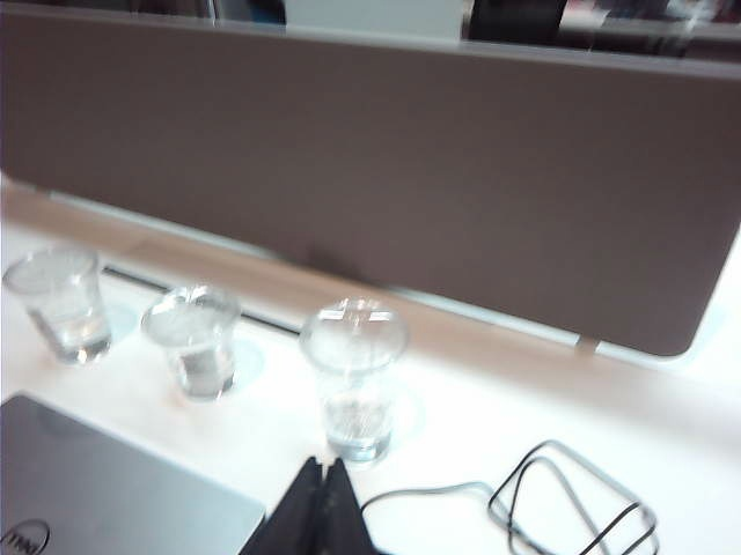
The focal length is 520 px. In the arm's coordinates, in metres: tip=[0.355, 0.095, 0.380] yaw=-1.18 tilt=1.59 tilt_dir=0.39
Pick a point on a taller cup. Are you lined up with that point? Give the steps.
Taller cup: pixel (353, 375)
Spot straight below the gripper: below the image
Error right in the image ≈ -0.010 m
Error up in the image ≈ 0.262 m
Image right, in the arm's axes = (cos(yaw), sin(yaw)) = (cos(-1.18), sin(-1.18)) = (0.381, -0.925)
Image up, in the arm's axes = (-sin(yaw), cos(yaw)) = (0.925, 0.381)
Move = error right × image right + error up × image up = -0.010 × (0.381, -0.925) + 0.262 × (0.925, 0.381) = (0.239, 0.109) m
New position = tip + move = (0.355, 0.095) + (0.239, 0.109) = (0.594, 0.204) m
Length of the move = √(0.239² + 0.109²) = 0.263 m
Lined up (within 0.02 m)? 0.263 ≥ 0.02, so no
